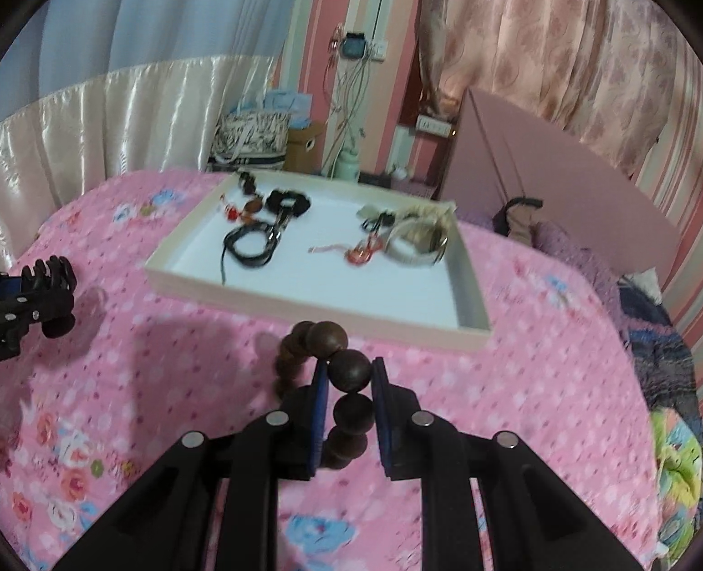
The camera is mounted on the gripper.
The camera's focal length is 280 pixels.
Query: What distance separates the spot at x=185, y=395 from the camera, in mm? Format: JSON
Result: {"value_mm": 174}
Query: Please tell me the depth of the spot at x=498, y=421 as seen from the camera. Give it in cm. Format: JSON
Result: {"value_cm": 19.9}
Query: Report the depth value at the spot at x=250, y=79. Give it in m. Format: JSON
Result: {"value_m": 0.898}
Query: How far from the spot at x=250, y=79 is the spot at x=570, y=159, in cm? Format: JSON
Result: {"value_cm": 145.7}
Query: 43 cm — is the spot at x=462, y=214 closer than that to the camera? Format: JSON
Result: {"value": false}
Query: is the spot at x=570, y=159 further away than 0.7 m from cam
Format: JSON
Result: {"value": true}
